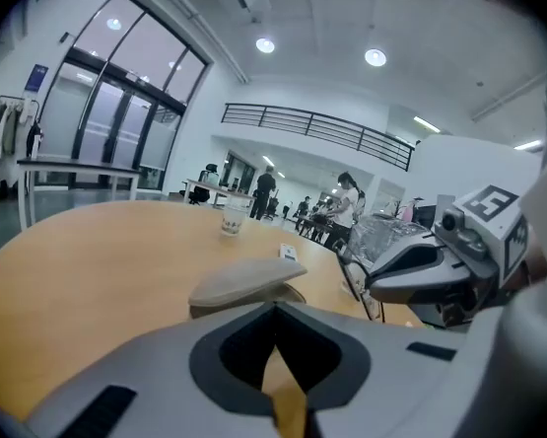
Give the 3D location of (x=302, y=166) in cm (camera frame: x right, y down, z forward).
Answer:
(101.8, -189.0, 514.5)

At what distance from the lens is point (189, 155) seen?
4.053 meters

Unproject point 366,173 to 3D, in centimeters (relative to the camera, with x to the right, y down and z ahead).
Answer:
(239.9, -121.4, 345.8)

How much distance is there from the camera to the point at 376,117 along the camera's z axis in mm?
3341

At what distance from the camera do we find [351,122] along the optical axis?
348.9 cm

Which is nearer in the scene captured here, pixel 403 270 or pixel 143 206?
pixel 403 270

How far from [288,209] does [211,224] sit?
4.959 metres

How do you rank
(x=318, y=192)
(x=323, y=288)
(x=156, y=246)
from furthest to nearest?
(x=318, y=192), (x=323, y=288), (x=156, y=246)

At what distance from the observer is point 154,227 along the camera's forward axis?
31.5cm

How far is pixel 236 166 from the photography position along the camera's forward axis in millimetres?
5582

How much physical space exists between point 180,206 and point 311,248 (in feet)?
1.959

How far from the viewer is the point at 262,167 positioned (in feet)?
17.585

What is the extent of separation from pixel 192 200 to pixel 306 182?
154.02 inches

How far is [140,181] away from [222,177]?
118.44 inches

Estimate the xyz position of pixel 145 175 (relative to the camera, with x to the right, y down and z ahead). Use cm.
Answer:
(-349.3, -124.9, 327.3)

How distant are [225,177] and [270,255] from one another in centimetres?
592.9

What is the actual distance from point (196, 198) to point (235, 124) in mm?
2972

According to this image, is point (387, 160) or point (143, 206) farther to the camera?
point (387, 160)

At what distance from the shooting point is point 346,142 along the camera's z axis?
3.614 metres

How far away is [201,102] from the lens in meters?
3.553

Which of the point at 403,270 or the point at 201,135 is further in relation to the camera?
the point at 201,135

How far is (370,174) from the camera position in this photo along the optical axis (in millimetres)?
3410

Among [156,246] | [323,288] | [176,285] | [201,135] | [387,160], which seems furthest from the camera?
[201,135]
